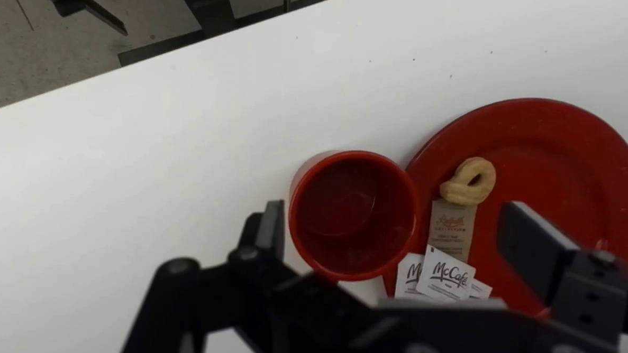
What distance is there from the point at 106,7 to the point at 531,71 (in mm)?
1233

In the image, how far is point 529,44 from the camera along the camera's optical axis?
34.6 centimetres

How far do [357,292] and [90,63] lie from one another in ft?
3.909

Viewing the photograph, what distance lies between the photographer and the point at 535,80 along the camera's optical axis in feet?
1.151

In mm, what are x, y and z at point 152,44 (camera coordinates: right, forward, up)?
(-496, 1195, 407)

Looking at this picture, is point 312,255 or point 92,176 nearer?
point 312,255

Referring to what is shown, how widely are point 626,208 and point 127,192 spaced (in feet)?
1.450

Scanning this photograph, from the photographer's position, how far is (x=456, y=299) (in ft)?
1.148

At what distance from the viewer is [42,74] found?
1.183m

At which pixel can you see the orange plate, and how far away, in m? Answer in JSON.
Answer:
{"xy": [553, 128], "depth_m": 0.340}

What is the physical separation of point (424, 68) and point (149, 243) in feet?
0.936

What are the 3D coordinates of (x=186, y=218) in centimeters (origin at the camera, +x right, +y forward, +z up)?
(-11.1, 33.8, -3.7)

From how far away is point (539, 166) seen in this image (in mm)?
356

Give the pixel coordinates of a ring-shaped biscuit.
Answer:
(471,180)

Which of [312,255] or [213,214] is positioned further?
[213,214]

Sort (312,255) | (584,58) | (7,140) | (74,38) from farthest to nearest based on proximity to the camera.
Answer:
1. (74,38)
2. (584,58)
3. (7,140)
4. (312,255)

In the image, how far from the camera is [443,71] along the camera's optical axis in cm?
34.4

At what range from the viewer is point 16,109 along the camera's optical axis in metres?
0.315

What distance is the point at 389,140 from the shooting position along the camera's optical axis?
13.66 inches
